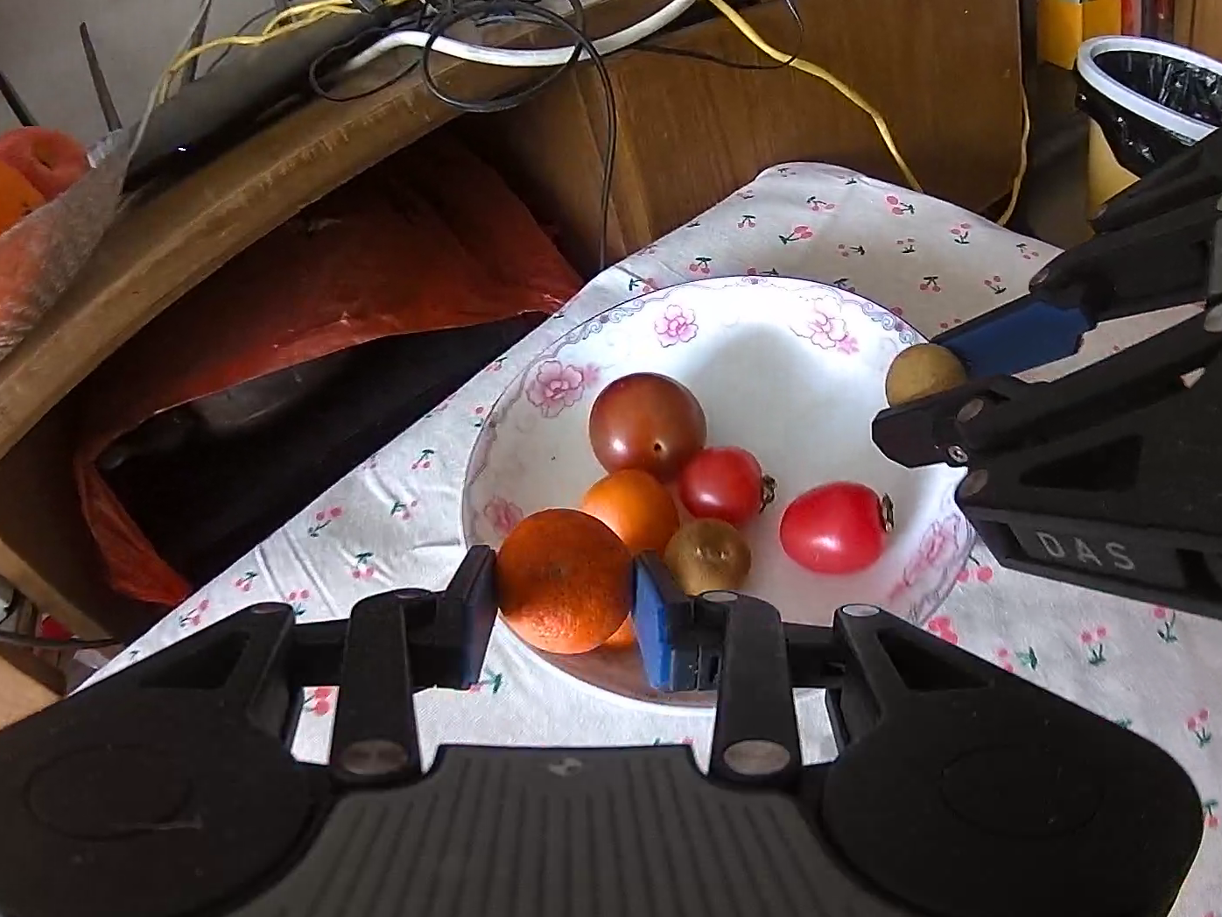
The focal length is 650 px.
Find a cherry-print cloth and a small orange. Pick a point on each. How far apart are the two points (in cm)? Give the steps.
Cherry-print cloth: pixel (1096, 659), depth ≈ 14.1 cm
Small orange: pixel (629, 501), depth ≈ 20.1 cm
Offset across the image ≈ 15.4 cm
Depth offset = 20.1 − 14.1 = 6.0 cm
Distance = √(offset across the image² + depth offset²) = √(15.4² + 6.0²) = 16.5 cm
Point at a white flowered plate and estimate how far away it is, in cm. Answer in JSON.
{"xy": [785, 363], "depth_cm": 25.1}
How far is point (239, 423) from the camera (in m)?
0.363
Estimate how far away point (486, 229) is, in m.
0.441
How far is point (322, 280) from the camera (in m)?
0.336
